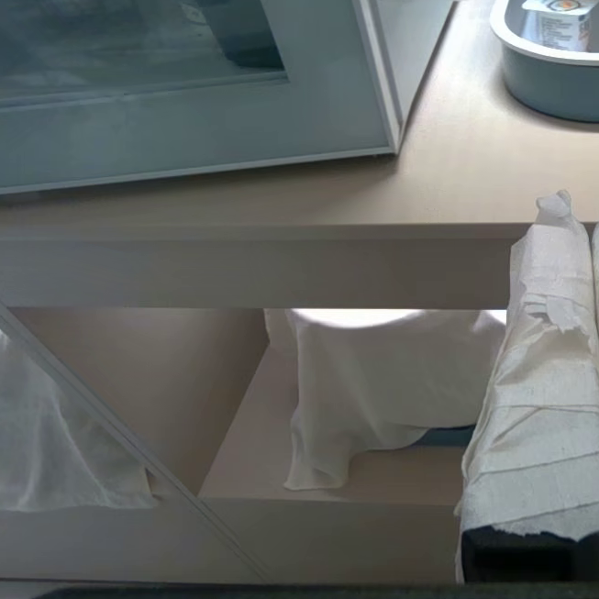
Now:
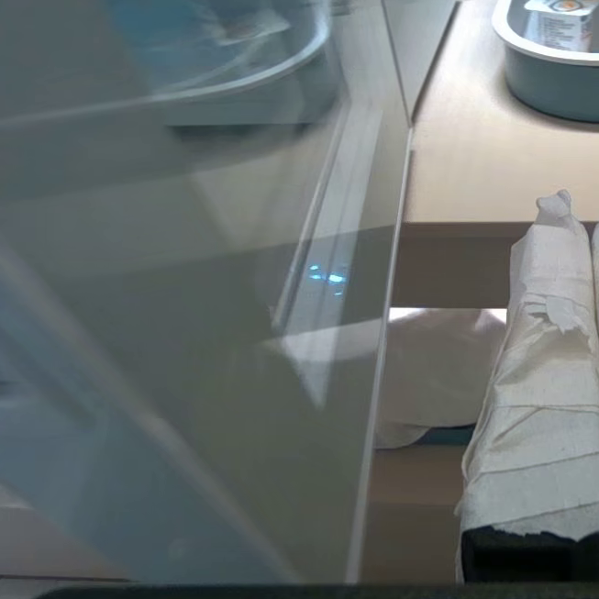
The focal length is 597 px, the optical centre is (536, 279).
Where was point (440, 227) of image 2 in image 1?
[439, 228]
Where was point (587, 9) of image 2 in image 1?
[585, 8]
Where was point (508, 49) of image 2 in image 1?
[506, 49]
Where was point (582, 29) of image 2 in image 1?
[579, 29]
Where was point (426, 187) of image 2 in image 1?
[423, 188]
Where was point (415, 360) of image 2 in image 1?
[414, 362]
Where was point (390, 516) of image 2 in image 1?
[389, 518]
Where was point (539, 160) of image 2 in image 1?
[537, 160]
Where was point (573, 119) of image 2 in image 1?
[571, 119]
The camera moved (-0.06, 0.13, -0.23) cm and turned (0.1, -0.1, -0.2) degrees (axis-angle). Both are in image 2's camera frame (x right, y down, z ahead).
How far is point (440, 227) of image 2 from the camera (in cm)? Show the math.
Match in image 1: (439, 228)
Lens distortion: small
Without the rotation = (439, 228) rotated by (-0.1, 0.1, 0.2) degrees = (440, 229)
Disparity in y = 229 - 227 = 2 px, too small to triangulate
Depth by eye ≈ 43.9 cm
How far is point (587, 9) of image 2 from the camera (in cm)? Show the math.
Match in image 1: (585, 8)
Lens distortion: small
Without the rotation = (585, 8) rotated by (-0.1, 0.1, 0.2) degrees = (587, 9)
Disparity in x = 587 - 587 = 0 px, too small to triangulate
Depth by eye ≈ 53.3 cm
